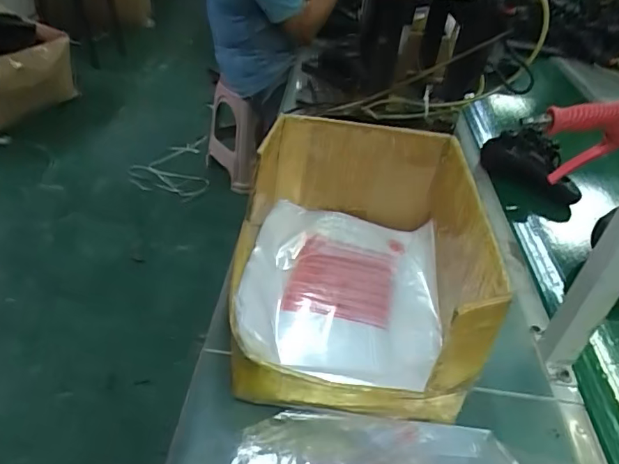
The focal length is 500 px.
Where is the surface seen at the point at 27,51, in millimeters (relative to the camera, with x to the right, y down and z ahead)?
(-1223, -782, 2166)

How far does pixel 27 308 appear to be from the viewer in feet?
5.236

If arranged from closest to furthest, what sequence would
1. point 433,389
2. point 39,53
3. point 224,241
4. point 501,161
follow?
1. point 433,389
2. point 501,161
3. point 224,241
4. point 39,53

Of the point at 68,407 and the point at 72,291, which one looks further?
the point at 72,291

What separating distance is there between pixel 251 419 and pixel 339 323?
0.188 m

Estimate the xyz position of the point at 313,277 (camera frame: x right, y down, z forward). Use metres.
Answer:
(0.006, 0.074, 0.810)

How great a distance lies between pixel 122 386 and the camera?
4.734 feet

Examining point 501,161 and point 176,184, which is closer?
point 501,161

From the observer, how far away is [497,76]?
1.326 metres

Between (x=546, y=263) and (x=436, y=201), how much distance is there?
0.262 metres

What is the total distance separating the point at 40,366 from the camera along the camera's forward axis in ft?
4.792

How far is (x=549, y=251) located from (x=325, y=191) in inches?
18.26

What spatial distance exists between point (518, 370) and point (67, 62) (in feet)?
7.590

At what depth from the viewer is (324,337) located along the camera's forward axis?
72.0 cm

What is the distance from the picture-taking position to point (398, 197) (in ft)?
2.990

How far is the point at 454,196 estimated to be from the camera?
2.669ft

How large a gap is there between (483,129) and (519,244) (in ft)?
1.752

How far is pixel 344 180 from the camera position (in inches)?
35.65

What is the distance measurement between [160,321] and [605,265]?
1343 millimetres

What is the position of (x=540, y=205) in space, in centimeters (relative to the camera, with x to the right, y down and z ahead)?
(54.6, -6.4, 118.9)

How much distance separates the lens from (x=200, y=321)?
1611 mm

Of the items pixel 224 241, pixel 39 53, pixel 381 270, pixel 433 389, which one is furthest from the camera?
pixel 39 53

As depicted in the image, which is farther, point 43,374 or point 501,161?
point 43,374
